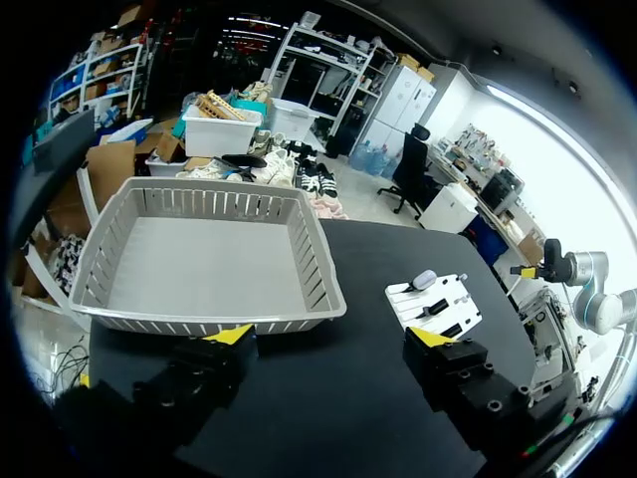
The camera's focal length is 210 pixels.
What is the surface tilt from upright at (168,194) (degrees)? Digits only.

6

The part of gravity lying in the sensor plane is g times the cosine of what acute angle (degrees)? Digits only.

40

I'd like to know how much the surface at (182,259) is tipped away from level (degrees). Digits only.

1

